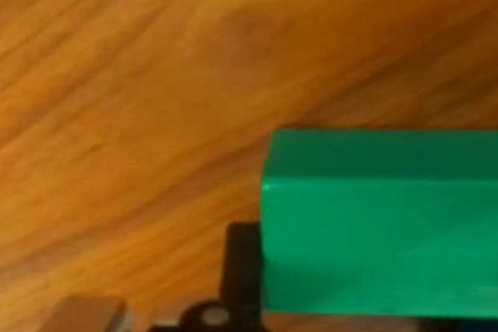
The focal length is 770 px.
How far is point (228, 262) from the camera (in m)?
0.144
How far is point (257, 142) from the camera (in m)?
0.171
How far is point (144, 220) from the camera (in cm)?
18.1
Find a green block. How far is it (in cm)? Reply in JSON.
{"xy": [424, 223], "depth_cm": 14.2}
